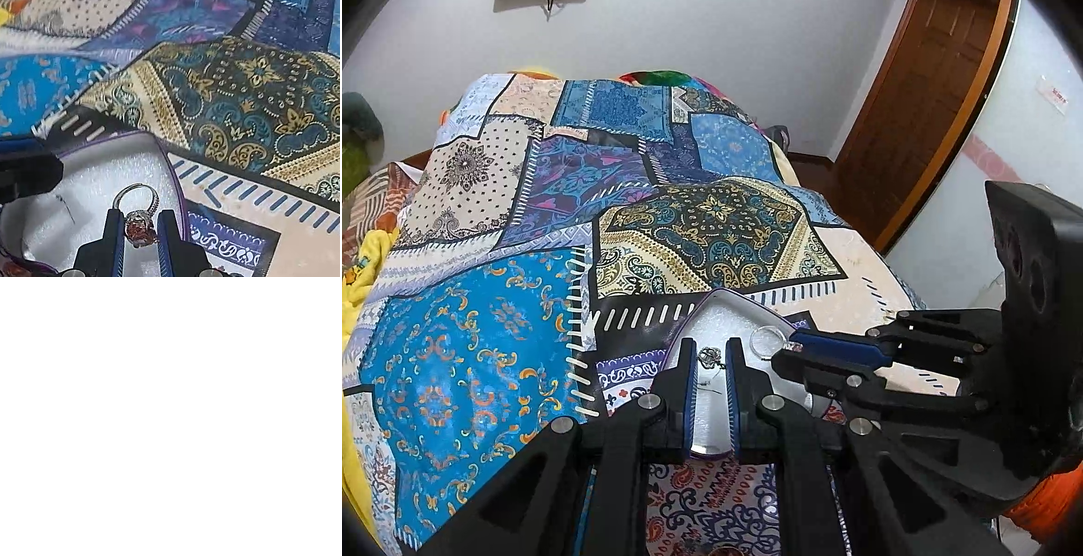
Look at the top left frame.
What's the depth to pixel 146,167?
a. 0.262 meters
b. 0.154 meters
b. 0.154 meters
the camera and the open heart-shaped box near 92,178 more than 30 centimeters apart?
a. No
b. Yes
a. No
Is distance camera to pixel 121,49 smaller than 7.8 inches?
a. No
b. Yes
a. No
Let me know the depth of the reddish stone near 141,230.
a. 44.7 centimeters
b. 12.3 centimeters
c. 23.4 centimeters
b. 12.3 centimeters
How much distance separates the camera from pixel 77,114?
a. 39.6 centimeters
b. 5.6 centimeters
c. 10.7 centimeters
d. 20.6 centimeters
d. 20.6 centimeters
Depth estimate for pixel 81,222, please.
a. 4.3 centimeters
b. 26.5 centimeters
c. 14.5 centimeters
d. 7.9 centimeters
c. 14.5 centimeters
